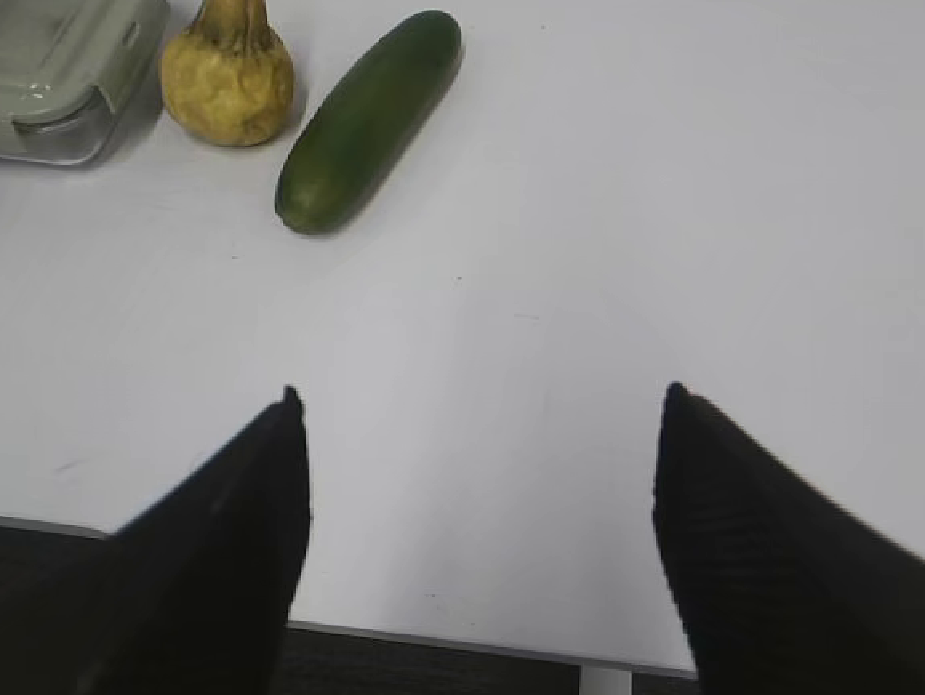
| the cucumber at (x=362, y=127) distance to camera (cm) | 41.0 |
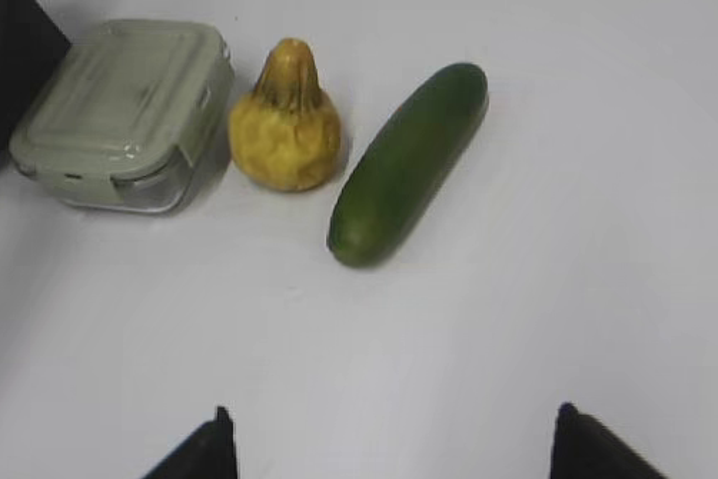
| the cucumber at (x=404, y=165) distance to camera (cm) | 41.0 |
